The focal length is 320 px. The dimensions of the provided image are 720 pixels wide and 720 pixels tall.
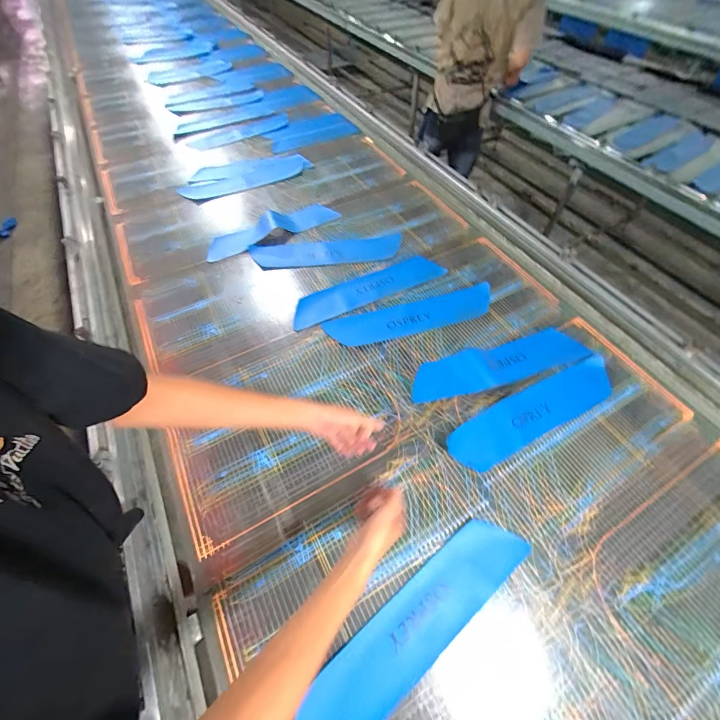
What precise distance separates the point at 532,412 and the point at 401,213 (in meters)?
0.809

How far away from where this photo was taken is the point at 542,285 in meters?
0.999

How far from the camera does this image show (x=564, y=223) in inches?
93.37

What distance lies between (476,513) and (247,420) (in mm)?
472

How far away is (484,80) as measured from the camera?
1.901 metres

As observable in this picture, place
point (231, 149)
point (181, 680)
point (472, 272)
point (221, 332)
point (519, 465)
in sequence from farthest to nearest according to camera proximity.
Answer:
point (231, 149) > point (472, 272) > point (221, 332) > point (519, 465) > point (181, 680)

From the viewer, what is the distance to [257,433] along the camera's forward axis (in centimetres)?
70.7

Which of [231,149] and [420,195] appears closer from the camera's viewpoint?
[420,195]

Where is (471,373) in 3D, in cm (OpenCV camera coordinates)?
(27.7, 3.3, 79.9)

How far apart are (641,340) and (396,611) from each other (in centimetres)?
91.4

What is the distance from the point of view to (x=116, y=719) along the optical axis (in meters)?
0.272

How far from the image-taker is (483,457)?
2.244 ft

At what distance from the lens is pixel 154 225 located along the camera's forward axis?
113.5 cm

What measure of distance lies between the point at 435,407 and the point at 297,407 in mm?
367

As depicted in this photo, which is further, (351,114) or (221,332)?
(351,114)

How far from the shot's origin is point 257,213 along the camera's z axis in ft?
3.600

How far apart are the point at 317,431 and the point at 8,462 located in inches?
14.64

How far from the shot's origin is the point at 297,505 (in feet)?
2.082

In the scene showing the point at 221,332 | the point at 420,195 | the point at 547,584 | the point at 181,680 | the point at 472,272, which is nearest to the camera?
the point at 181,680

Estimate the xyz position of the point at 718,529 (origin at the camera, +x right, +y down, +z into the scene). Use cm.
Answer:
(69.8, 33.1, 62.7)

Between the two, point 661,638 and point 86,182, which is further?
point 86,182

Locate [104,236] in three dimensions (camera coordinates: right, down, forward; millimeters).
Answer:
(-829, -402, 1045)

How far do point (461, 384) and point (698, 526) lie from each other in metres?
0.515
